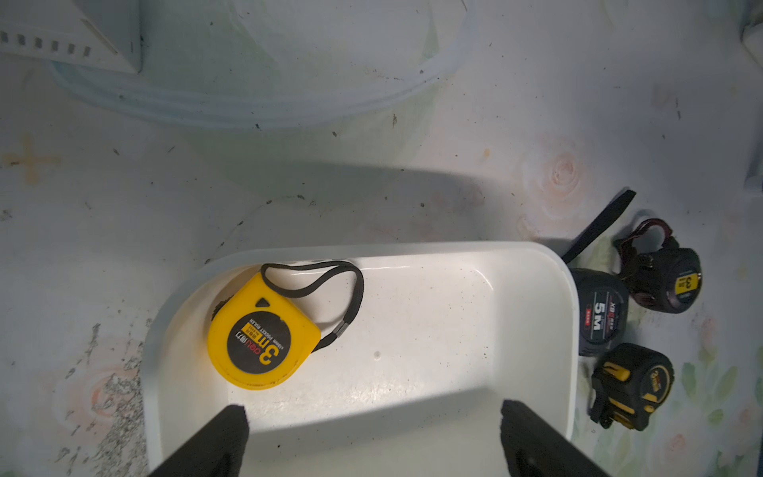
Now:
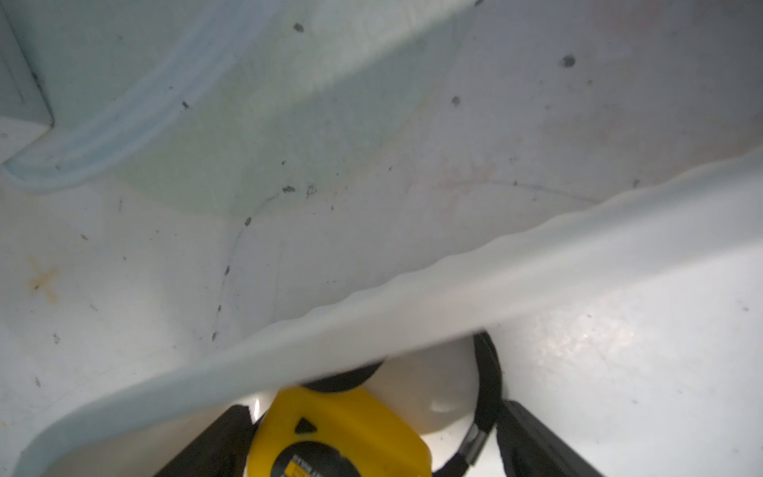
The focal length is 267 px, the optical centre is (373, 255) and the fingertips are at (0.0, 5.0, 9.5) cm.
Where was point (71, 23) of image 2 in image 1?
[197, 39]
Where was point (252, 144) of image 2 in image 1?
[289, 166]
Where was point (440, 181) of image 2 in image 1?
[371, 226]
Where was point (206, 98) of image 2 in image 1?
[272, 131]
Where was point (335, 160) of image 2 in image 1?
[330, 195]
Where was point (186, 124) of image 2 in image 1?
[252, 135]
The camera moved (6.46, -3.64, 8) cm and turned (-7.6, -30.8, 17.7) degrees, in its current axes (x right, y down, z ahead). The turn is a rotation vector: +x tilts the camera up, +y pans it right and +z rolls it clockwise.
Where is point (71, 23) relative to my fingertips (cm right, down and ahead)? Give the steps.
Match in image 1: (197, 39)
Lens distortion: small
Corrected for the turn = (197, 39) rotated by (7.6, 30.8, -17.7) degrees = (300, 71)
Parallax in x = 300 - 71 = 229 px
Pixels from centre = 300 - 373 = -73 px
Depth = (focal length * move right - pixels from centre * move ahead) / parallax = (267 * 6.46 - (-73) * 8) / 229 = (1724.82 - (-584)) / 229 = 2308.82 / 229 = 10.1 cm
Right of the camera: about -11.3 cm
Down from the camera: about -8.3 cm
From the fingertips = (right, down, depth) - fingertips = (-11.3, -8.3, 10.1) - (0.0, 5.0, 9.5) = (-11.3, -13.3, 0.6) cm
Between the fingers? no
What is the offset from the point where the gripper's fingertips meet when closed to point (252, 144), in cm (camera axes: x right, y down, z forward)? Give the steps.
Match in image 1: (289, 166)
Lens distortion: small
Corrected for the turn = (289, 166) rotated by (7.6, 30.8, -17.7) degrees = (405, 138)
Parallax in x = 405 - 252 = 153 px
Pixels from centre = 405 - 373 = 32 px
Depth = (focal length * move right - pixels from centre * move ahead) / parallax = (267 * 6.46 - 32 * 8) / 153 = (1724.82 - 256) / 153 = 1468.82 / 153 = 9.6 cm
Right of the camera: about -4.3 cm
Down from the camera: about -3.7 cm
From the fingertips = (right, down, depth) - fingertips = (-4.3, -3.7, 9.6) - (0.0, 5.0, 9.5) = (-4.3, -8.7, 0.1) cm
Between the fingers? no
